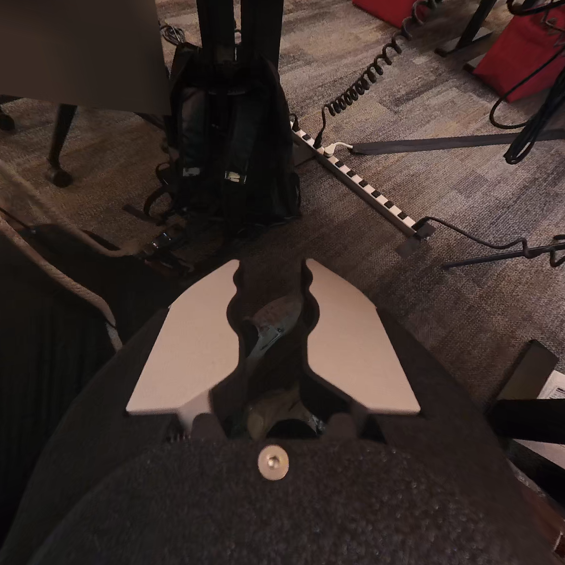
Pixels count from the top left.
**Now determine: the spot at (48,289) or the spot at (420,170), which is farther from the camera?**
the spot at (420,170)

**Now determine: the spot at (424,358) or the spot at (426,40), which is farther from the camera?**
the spot at (426,40)

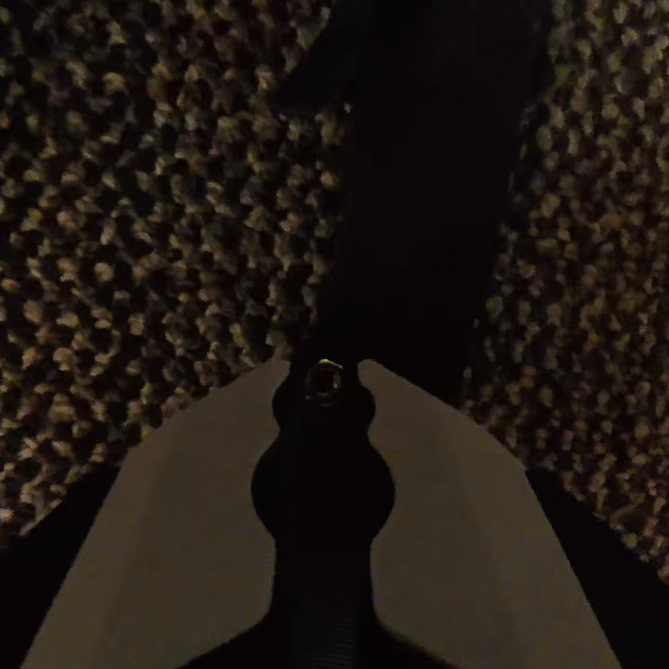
**Now determine: the spot at (149,108) or the spot at (470,611), which is farther from the camera?**
the spot at (149,108)

